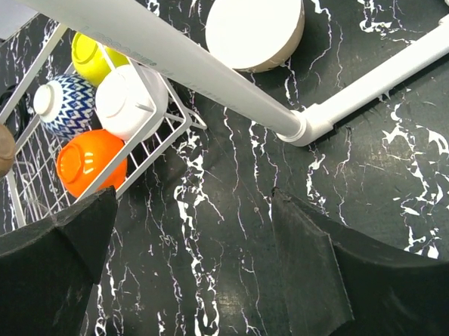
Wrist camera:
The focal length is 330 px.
If you guide a person facing the camera toward the orange bowl near x=91, y=150 by clock directions, with 12 straight ahead, is it closer to 9 o'clock or 3 o'clock?
Answer: 3 o'clock
Scanning sideways across the image, starting from which edge, left or right, would the orange bowl near x=91, y=150 turn up later?
Answer: Right
